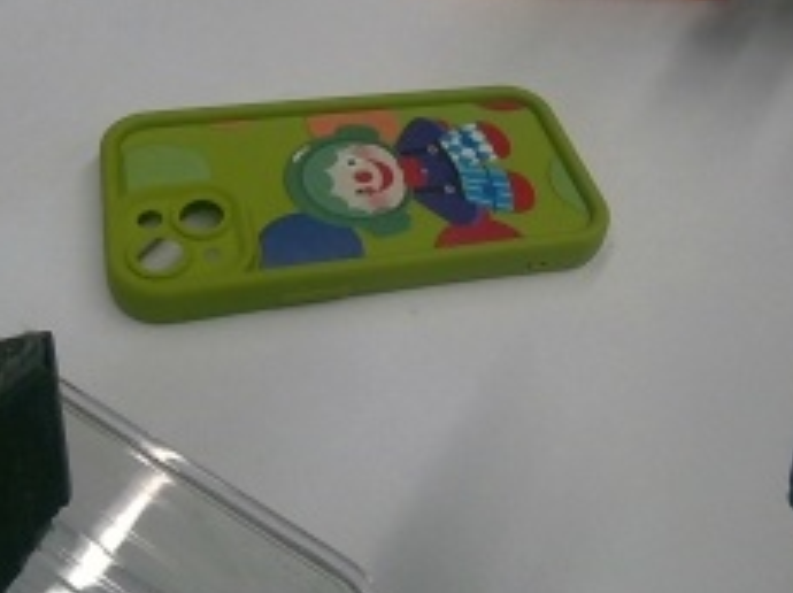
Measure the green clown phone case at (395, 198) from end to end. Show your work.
Physical size ≈ 14.8 cm
Edges: (103, 220), (591, 184)
Size in pixels = √((591 - 103)² + (220 - 184)²) = 489 px
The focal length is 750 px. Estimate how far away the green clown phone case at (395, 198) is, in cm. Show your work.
Depth = focal length × physical size / size in pixels = 750 × 14.8 / 489 = 22.7 cm
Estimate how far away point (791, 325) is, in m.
0.226
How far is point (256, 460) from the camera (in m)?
0.183
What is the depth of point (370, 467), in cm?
18.4
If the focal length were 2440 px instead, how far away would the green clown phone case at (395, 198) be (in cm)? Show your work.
Depth = focal length × physical size / size in pixels = 2440 × 14.8 / 489 = 73.8 cm
